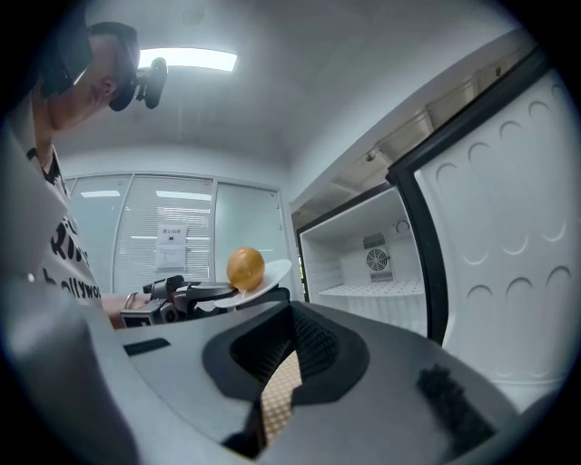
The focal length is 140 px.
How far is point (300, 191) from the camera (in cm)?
192.7
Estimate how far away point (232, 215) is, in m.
1.616
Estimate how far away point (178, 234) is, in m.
1.216
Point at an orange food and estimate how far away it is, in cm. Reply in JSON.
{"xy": [245, 270], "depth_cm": 18.8}
